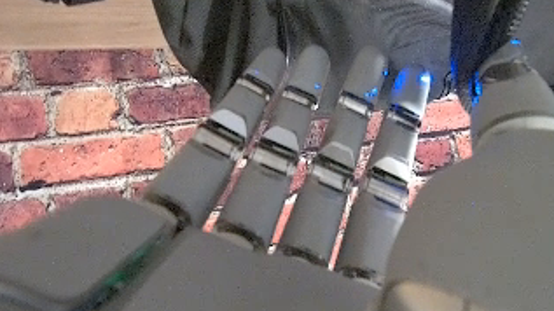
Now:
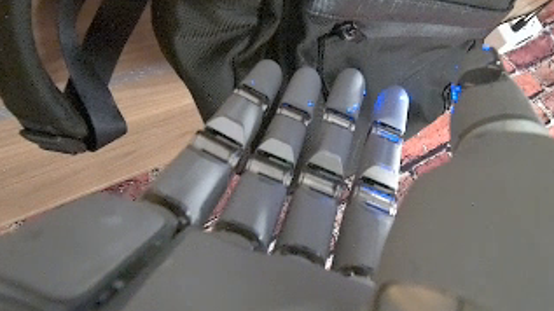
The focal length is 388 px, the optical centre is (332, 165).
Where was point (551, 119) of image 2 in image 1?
out of view
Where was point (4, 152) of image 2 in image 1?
out of view
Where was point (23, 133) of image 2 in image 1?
out of view
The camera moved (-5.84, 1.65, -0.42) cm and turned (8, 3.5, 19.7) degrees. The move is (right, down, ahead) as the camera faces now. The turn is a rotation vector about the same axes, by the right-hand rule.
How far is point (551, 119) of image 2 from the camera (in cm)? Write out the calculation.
Match in image 1: out of view, so can't triangulate
Depth by eye ≈ 90.0 cm
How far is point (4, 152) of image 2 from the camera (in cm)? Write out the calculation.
Match in image 1: out of view, so can't triangulate
Depth by eye ≈ 38.2 cm
